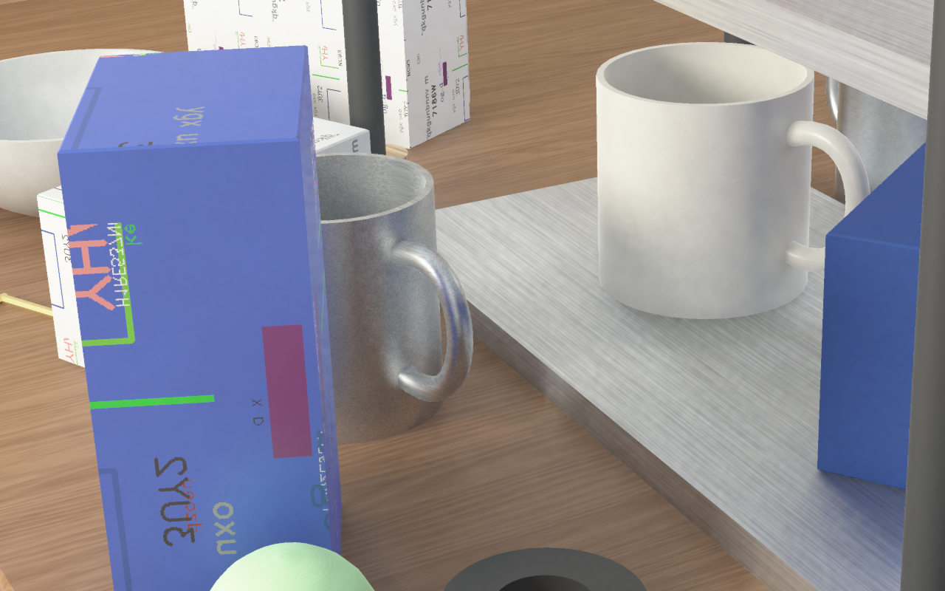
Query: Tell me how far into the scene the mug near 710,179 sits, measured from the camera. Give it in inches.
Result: Around 31.3 inches
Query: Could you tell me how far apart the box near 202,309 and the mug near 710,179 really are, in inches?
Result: Around 11.2 inches
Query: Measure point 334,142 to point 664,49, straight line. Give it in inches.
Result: Around 6.0 inches
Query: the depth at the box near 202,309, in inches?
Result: Around 22.8 inches
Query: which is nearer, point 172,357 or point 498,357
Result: Point 172,357
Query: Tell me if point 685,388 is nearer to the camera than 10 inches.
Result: No
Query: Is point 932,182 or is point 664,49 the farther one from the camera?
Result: Point 664,49
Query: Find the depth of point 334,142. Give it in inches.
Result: Around 33.8 inches
